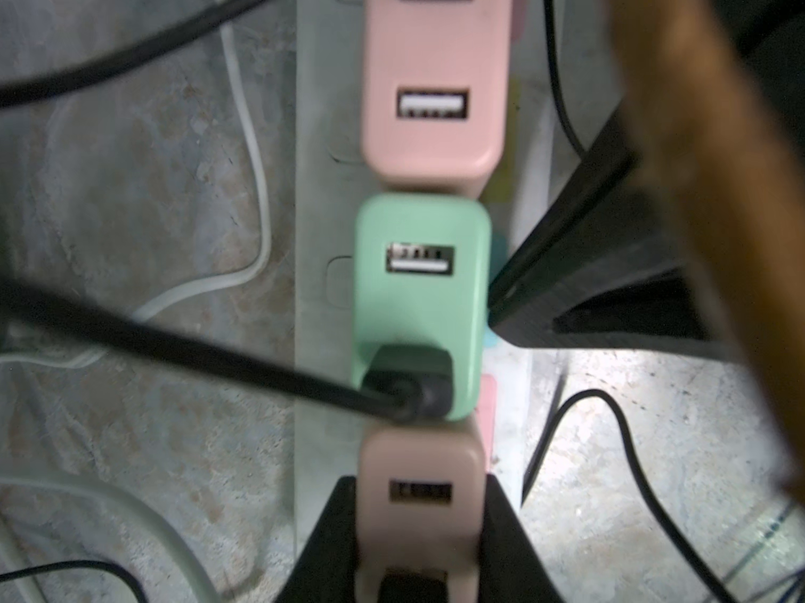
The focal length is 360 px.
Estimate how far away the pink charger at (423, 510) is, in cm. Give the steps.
Actual size ≈ 2.5 cm
Opposite edges: (355, 510), (483, 510)
Apparent size = 483 − 355 = 128 px
Depth = focal length × actual size ÷ apparent size = 360 × 2.5 ÷ 128 = 7.0 cm
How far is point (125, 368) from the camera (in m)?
0.149
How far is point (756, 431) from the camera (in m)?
0.143
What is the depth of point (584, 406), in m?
0.145
